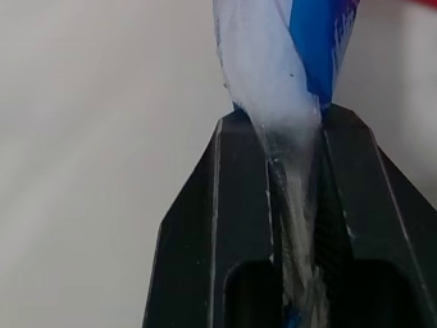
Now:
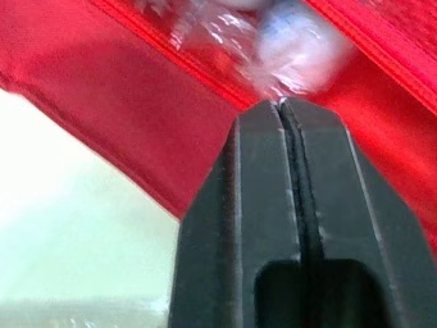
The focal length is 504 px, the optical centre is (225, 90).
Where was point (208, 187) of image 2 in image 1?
on the gripper
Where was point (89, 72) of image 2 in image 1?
out of view
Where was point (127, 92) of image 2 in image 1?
out of view
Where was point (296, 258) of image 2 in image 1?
on the gripper
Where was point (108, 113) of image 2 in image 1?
hidden
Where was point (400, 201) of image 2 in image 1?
on the gripper
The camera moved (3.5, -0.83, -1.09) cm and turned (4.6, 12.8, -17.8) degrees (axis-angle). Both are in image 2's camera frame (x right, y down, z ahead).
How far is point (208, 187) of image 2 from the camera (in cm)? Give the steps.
Match in image 1: it moves with the camera, so can't triangulate
Depth by eye ~ 6.8 cm
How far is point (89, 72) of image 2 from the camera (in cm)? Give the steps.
Match in image 1: out of view, so can't triangulate
Depth by eye ~ 13.9 cm
